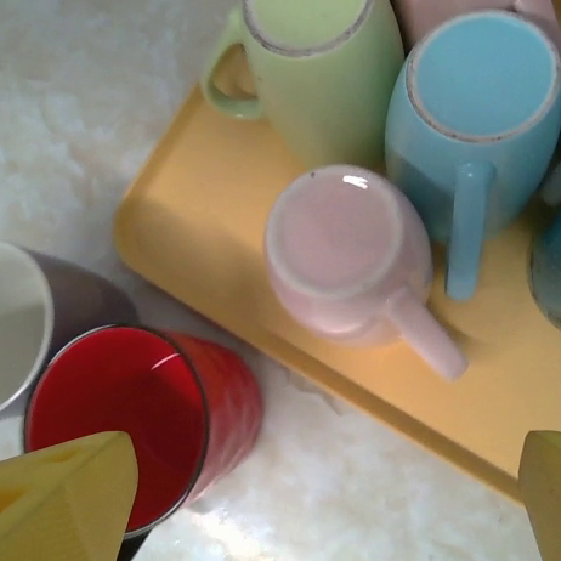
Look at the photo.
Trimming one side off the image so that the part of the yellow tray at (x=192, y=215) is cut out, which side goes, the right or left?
left
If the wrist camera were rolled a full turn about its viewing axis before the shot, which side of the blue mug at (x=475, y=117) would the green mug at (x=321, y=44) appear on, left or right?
left
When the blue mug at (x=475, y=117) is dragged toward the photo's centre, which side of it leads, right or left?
left
